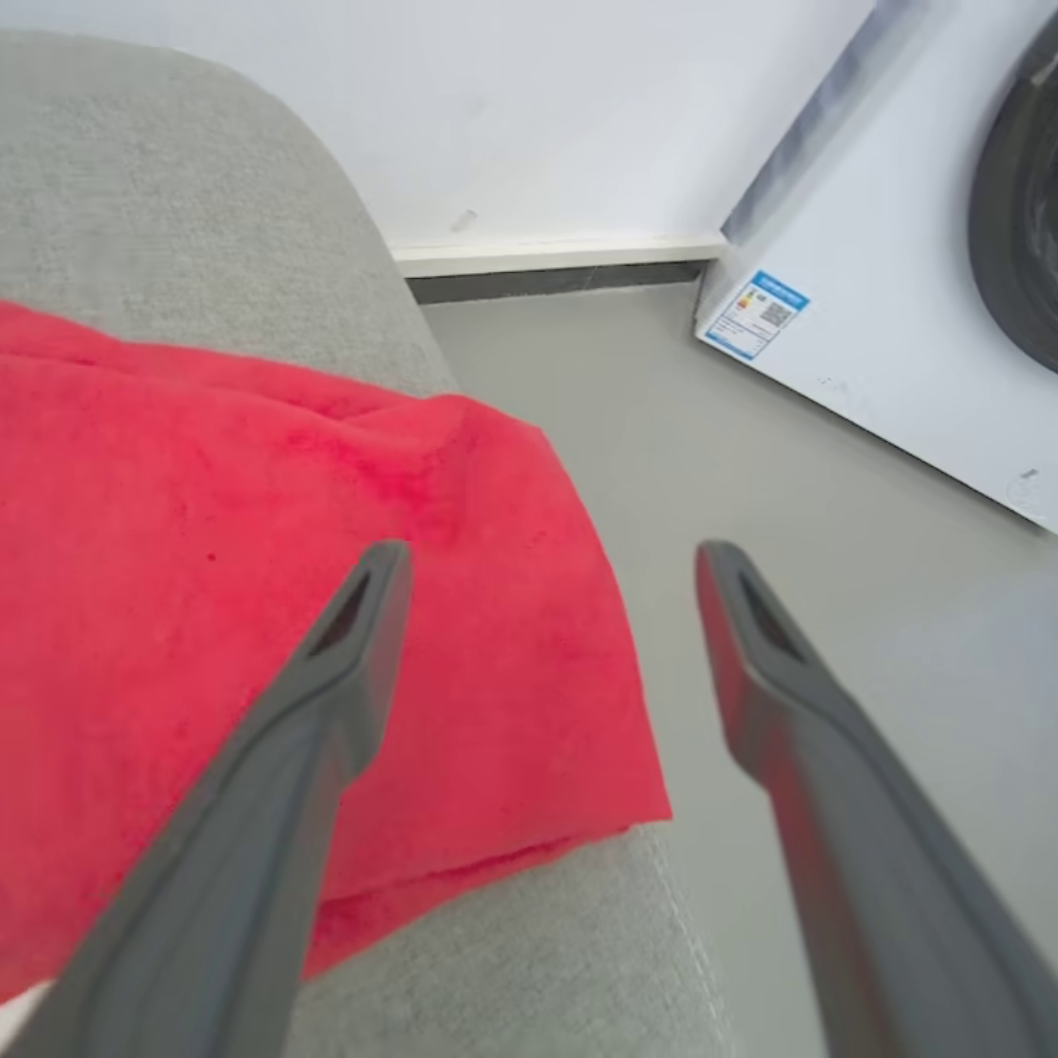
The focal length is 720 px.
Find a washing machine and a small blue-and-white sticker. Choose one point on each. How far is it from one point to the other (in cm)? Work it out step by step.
Washing machine: pixel (927, 384), depth ≈ 82.8 cm
Small blue-and-white sticker: pixel (756, 315), depth ≈ 85.6 cm
Gap in the image plane ≈ 21.1 cm
Depth gap = 85.6 - 82.8 = 2.8 cm
Total distance = sqrt(gap in the image plane^2 + depth gap^2) = sqrt(21.1^2 + 2.8^2) = 21.3 cm
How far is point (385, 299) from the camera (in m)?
0.30
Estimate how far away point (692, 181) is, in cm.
78.2
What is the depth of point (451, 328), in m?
0.75
